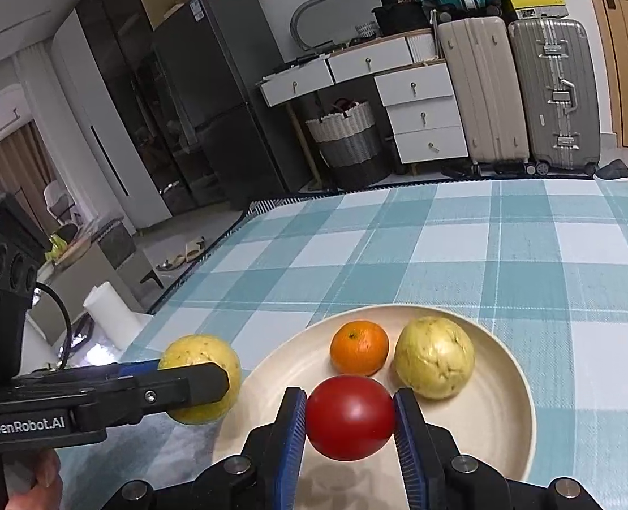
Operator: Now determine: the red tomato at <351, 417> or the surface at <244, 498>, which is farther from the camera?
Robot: The red tomato at <351, 417> is further away.
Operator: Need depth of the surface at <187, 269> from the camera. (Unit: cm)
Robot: Somewhere near 176.4 cm.
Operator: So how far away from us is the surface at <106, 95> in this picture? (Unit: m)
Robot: 2.303 m.
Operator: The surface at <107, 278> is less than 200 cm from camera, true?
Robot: yes
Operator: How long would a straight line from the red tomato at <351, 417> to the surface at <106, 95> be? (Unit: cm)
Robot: The distance is about 316.2 cm.
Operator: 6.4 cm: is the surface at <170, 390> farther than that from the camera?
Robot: yes
